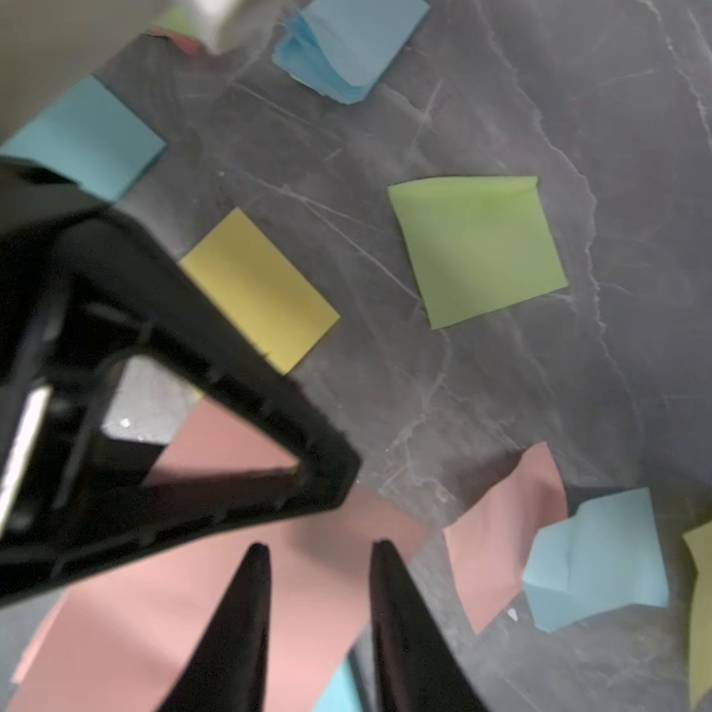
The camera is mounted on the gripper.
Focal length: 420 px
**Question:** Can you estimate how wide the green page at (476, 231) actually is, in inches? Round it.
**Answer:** 3 inches or so.

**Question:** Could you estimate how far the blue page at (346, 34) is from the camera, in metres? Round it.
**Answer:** The blue page at (346, 34) sits about 0.22 metres away.

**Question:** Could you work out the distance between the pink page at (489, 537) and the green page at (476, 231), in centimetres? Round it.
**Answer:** Roughly 14 centimetres.

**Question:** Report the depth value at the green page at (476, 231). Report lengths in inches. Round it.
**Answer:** Close to 9 inches.

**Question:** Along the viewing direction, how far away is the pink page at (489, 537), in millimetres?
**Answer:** Approximately 192 millimetres.

